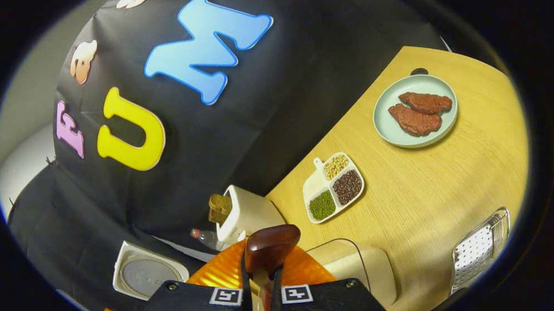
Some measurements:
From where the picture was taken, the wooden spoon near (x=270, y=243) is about 8.0 cm away.
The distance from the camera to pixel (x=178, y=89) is 45.1 cm.
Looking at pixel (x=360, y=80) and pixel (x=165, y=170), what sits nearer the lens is pixel (x=360, y=80).
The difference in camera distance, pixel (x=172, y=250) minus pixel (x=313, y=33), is 27.9 cm.
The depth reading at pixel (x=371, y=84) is 47.4 cm.
